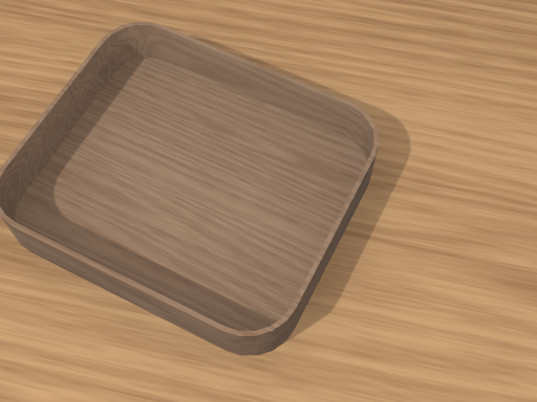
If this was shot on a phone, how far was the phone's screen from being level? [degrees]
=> ~28 degrees
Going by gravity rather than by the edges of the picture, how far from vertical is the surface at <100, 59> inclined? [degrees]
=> ~0 degrees
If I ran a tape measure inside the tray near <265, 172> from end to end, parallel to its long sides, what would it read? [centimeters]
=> ~13 centimetres
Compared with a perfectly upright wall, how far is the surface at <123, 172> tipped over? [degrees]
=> ~90 degrees
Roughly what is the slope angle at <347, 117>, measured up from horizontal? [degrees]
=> ~90 degrees
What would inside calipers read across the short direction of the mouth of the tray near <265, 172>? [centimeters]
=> ~11 centimetres
